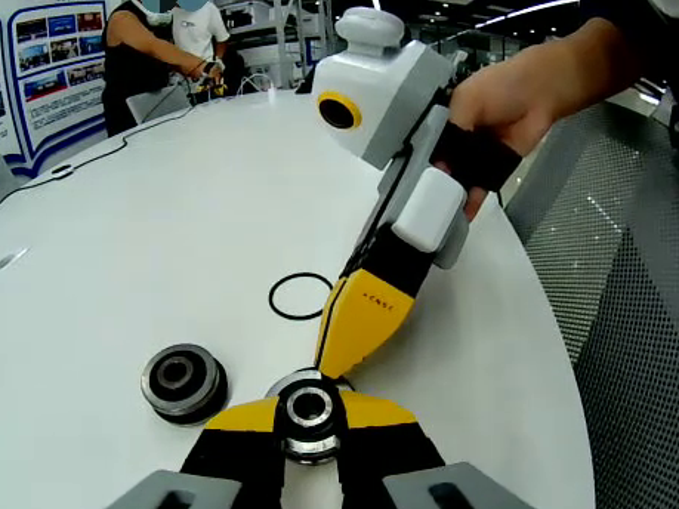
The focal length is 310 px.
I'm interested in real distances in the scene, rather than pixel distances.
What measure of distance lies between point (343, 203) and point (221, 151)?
0.998 ft

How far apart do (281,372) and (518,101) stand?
19.0 centimetres

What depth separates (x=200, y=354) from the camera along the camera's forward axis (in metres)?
0.139

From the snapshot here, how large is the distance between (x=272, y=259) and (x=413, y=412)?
15.2 centimetres

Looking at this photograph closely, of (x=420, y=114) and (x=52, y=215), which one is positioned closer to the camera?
(x=420, y=114)

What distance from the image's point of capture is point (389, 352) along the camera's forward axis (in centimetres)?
16.5

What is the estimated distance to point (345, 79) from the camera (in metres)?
0.130

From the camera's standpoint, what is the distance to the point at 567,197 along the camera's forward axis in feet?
0.799

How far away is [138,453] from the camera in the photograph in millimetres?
106

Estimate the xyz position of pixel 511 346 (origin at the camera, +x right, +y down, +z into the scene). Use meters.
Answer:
(0.104, 0.054, 0.162)

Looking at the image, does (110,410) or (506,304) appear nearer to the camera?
(110,410)

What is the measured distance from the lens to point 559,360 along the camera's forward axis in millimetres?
149

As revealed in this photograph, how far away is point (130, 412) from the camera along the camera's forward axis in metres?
0.124

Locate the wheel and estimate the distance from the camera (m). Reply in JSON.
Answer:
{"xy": [309, 416], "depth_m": 0.117}

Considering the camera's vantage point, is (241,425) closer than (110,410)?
Yes

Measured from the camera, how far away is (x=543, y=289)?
0.664 ft

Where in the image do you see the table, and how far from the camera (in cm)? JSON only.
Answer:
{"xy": [196, 172], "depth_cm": 41.6}

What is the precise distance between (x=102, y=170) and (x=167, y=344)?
56.6cm

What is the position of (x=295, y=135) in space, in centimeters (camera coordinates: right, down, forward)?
(-7.9, -22.2, 55.0)
